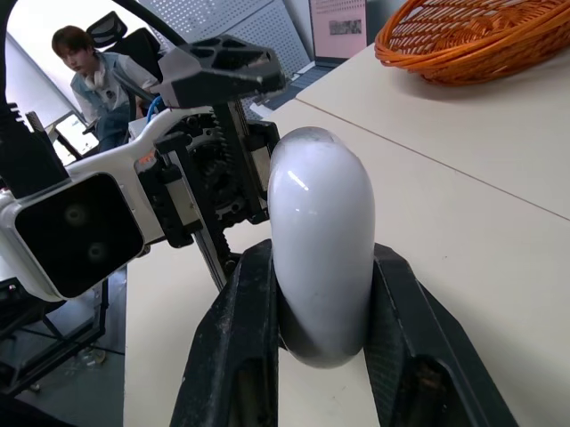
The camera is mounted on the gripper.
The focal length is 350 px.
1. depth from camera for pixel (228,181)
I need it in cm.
I'd say 14.6 centimeters.
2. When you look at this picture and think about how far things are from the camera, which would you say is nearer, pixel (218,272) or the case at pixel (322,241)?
Pretty sure it's the case at pixel (322,241).
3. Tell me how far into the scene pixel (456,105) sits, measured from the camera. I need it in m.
Estimated at 0.410 meters.
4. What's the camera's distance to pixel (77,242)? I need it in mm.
Approximately 134 millimeters.
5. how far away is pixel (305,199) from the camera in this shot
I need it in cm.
That's 6.5 centimeters.
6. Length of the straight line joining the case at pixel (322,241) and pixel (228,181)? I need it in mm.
roughly 90 millimeters
